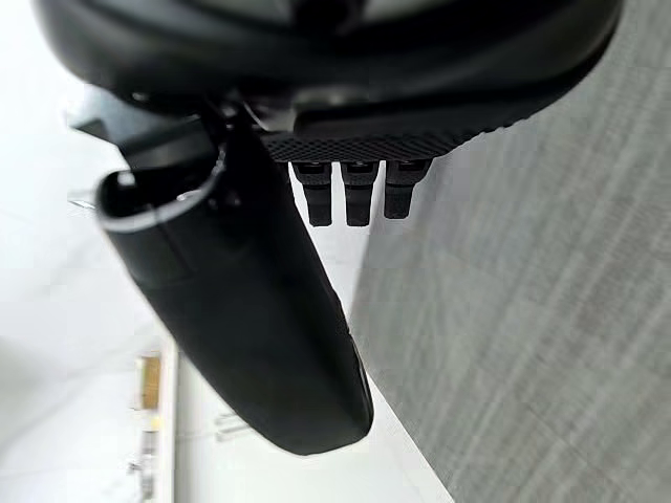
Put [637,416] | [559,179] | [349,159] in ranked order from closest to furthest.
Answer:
[349,159], [637,416], [559,179]

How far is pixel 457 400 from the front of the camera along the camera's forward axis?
2.831 ft

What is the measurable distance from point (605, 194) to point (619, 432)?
42.0 centimetres

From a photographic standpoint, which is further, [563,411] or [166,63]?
[563,411]

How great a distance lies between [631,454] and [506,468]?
0.286m

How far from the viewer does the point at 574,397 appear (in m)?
0.608

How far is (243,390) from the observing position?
61mm

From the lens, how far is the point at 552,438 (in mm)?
644

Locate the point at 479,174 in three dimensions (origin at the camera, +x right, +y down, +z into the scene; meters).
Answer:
(0.356, -0.209, 0.806)

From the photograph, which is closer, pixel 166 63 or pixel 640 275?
pixel 166 63

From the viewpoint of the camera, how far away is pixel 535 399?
678 mm

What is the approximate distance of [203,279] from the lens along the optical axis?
1.90 inches

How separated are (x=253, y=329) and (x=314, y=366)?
1.5 cm

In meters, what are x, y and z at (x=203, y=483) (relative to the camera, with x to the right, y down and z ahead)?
(-0.343, 0.572, 0.792)

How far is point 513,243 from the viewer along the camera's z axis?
2.381 ft

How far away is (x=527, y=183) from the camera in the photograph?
695mm

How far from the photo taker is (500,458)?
74.8cm

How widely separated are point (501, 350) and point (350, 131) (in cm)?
82.5

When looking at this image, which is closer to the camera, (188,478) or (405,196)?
(405,196)

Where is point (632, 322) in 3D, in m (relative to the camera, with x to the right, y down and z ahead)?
(0.497, 0.112, 0.529)

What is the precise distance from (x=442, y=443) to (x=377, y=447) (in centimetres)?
19.7

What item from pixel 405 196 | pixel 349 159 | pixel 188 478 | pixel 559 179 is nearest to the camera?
pixel 349 159
